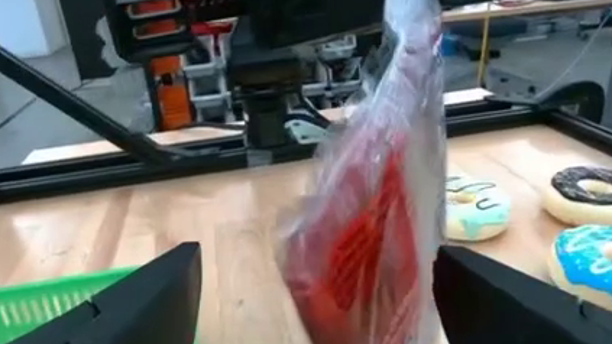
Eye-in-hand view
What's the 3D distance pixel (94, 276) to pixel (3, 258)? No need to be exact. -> 199 mm.
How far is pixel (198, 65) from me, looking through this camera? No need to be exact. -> 2110 mm.
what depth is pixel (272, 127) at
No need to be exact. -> 579 mm.
